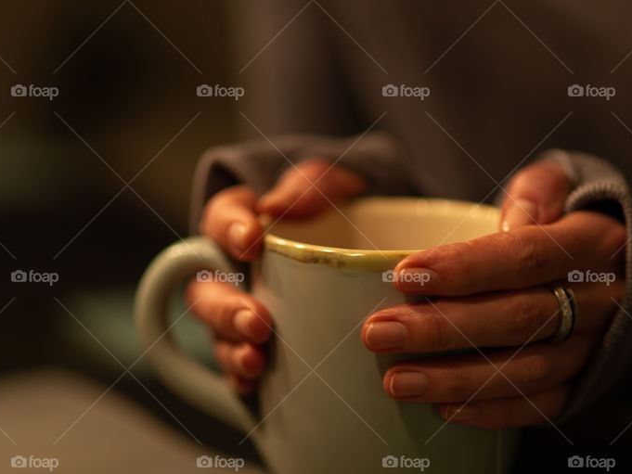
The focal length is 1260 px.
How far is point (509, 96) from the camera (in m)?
0.690
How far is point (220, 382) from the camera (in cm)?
50.7
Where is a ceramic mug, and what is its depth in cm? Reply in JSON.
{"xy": [338, 378], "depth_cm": 44.7}
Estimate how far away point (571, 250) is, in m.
0.482
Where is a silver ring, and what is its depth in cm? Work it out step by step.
Pixel: (565, 313)
Edges: (562, 341), (566, 287)
Span in pixels = √((566 - 562)² + (341 - 287)²) = 54 px
Real span ≈ 2.0 cm
Depth = focal length · real span / span in pixels = 1260 · 2.0 / 54 = 46.7 cm
